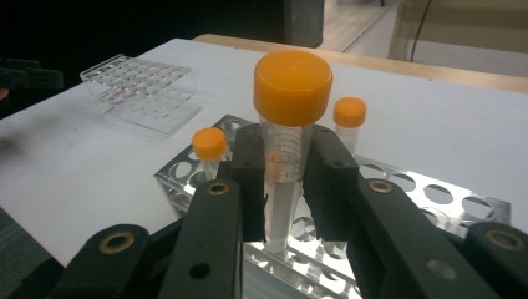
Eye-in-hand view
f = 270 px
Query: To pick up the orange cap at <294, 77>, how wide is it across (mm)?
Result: 18 mm.
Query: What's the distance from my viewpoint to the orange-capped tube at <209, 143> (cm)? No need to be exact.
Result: 17 cm.
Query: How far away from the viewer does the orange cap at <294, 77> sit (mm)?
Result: 60 mm.
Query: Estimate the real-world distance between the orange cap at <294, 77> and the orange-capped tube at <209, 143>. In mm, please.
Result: 114 mm.
